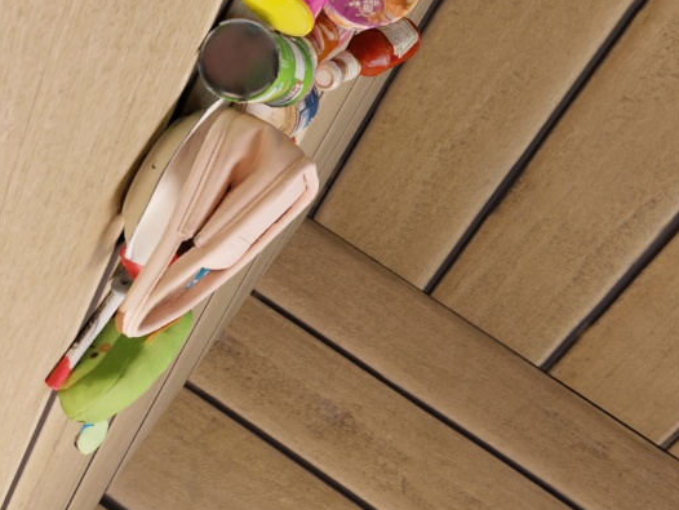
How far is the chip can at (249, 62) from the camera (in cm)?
106.8
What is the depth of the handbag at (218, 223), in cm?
109.0
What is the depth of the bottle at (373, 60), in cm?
140.9
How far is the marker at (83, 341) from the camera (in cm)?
125.1
